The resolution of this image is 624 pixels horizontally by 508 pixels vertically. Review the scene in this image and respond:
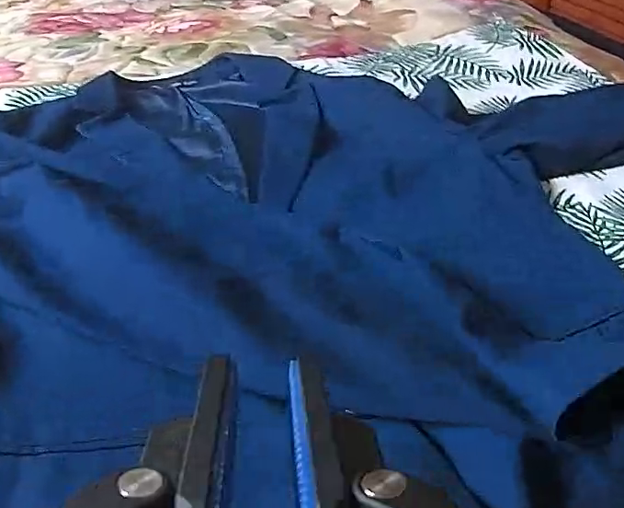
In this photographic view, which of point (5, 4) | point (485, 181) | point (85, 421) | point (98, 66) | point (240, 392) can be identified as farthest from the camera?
point (5, 4)

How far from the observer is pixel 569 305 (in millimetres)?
329

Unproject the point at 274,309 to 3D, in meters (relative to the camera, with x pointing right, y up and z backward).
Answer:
(-0.020, -0.030, -0.306)

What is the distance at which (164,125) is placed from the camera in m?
0.514

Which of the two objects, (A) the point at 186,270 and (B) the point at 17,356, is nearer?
(B) the point at 17,356

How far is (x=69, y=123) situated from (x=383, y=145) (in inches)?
11.61

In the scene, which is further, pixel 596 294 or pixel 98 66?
pixel 98 66

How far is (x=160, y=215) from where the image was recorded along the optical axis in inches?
14.85

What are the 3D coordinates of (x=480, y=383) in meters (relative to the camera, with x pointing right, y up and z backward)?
(0.081, -0.062, -0.257)

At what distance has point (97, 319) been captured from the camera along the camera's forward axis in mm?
286

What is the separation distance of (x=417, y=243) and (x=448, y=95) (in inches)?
8.80

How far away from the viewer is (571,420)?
0.231 metres

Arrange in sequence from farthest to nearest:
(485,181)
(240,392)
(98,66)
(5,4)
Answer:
1. (5,4)
2. (98,66)
3. (485,181)
4. (240,392)

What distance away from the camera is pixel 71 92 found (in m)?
0.581

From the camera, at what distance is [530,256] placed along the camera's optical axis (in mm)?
371

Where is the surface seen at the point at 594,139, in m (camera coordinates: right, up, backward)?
(0.283, 0.110, -0.504)

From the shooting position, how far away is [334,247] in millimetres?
369

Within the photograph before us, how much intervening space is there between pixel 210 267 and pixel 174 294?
0.137ft

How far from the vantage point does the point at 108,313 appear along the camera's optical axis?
29.1cm

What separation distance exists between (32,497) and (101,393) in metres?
0.066

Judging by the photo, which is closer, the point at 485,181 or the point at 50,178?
the point at 50,178

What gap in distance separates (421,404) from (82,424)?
15.3 cm

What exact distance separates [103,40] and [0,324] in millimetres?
618
